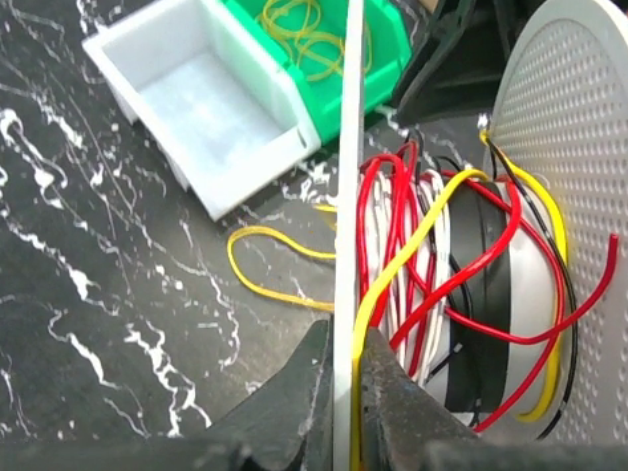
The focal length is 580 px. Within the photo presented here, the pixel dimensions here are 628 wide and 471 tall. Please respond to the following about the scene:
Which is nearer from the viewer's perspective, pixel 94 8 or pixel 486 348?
pixel 486 348

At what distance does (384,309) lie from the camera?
0.485 ft

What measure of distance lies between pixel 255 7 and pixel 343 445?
56.0 centimetres

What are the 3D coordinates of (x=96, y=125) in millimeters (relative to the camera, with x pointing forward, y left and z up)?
(567, 207, 105)

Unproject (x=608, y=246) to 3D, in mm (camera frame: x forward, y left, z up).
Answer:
(128, -68, -2)

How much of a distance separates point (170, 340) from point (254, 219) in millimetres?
130

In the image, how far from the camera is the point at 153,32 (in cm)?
53.2

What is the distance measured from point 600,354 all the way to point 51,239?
49.5 centimetres

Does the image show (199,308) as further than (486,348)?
Yes

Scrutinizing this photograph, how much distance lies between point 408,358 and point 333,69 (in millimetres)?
476

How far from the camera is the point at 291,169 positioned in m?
0.552

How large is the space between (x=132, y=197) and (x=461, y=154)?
1.034 feet

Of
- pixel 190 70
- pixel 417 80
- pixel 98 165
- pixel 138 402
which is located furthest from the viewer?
pixel 190 70

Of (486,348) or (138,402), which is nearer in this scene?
(486,348)

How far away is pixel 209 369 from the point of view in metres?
0.484

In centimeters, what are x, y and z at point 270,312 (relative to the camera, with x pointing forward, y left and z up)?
(50.2, 3.7, -6.7)

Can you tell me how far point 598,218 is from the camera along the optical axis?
13.7 centimetres

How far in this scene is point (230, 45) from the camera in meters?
0.539

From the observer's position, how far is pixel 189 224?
53.1 centimetres

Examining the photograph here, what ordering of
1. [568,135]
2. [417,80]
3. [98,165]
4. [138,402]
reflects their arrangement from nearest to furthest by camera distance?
[568,135]
[417,80]
[138,402]
[98,165]

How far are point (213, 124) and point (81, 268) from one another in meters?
0.180

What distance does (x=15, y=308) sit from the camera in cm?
50.2

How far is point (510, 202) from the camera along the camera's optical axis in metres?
0.166
